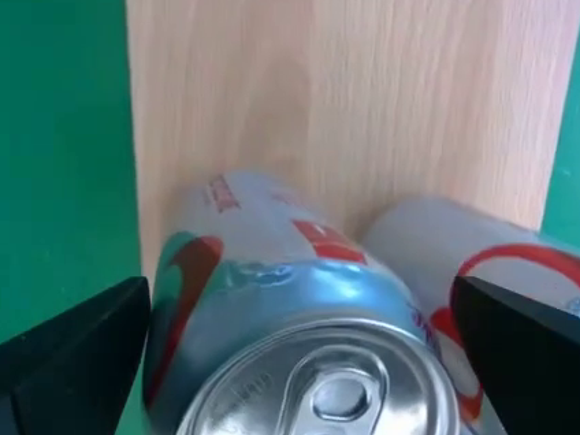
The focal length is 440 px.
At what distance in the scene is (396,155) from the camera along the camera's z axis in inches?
7.88

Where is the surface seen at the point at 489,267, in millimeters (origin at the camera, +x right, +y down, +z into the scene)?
(59, 15, 134)

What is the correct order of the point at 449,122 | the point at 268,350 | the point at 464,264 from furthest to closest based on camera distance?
the point at 449,122, the point at 464,264, the point at 268,350

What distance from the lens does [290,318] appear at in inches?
3.31

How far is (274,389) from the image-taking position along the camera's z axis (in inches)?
3.40

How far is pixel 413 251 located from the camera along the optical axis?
0.166 m

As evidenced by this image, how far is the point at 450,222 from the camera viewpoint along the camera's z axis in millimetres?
168

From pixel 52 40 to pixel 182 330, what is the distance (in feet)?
0.578

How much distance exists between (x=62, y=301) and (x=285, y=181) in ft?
0.456

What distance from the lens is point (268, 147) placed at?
18.6 centimetres

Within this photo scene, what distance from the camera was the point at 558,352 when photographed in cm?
7.5

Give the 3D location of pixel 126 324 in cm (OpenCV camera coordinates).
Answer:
(-3.4, 2.2, 9.0)

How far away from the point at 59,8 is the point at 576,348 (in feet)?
0.750

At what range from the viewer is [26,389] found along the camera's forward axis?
0.193 ft

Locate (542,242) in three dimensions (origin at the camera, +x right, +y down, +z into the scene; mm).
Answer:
(77, 8, 138)

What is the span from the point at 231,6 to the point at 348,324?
5.28 inches

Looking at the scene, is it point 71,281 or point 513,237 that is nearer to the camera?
point 513,237

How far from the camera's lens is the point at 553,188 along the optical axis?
0.899 feet

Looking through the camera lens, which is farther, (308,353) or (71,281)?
(71,281)

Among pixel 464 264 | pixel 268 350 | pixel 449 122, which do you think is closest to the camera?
pixel 268 350

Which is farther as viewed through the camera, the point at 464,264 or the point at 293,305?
the point at 464,264

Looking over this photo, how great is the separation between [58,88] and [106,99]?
0.022 metres

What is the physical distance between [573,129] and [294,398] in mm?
258
